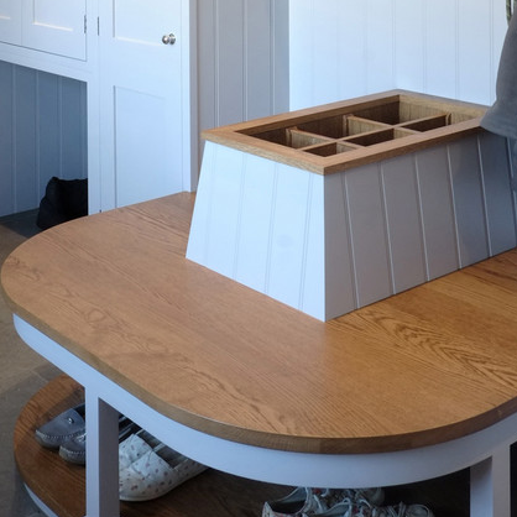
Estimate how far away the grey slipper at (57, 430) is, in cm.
228.5
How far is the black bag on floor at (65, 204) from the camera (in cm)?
398.6
